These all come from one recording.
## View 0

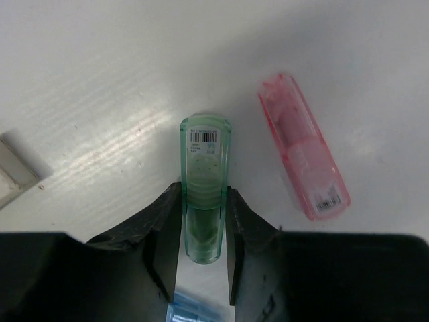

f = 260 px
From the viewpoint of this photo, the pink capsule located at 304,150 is 6 inches away.
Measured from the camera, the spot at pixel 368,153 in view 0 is 6 inches away.
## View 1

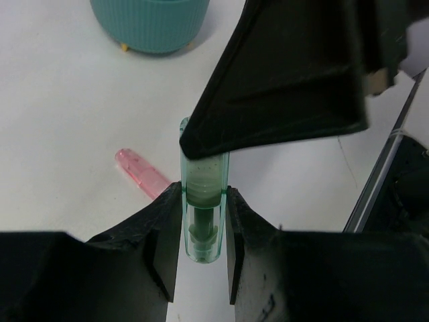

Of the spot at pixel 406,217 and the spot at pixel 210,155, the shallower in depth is the spot at pixel 210,155.
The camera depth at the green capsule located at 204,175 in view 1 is 5 inches.
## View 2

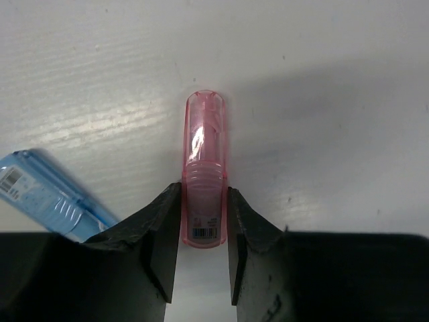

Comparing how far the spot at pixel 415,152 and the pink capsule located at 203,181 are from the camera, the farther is the spot at pixel 415,152.
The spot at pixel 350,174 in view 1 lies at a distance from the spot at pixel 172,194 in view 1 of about 13 inches.
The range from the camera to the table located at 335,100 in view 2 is 6 inches.
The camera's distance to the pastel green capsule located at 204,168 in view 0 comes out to 5 inches.
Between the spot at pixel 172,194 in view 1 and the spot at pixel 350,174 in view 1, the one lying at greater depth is the spot at pixel 350,174 in view 1.
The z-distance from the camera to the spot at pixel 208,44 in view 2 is 6 inches.
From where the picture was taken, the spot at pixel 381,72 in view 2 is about 6 inches away.
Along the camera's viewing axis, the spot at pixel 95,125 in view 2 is 6 inches out.
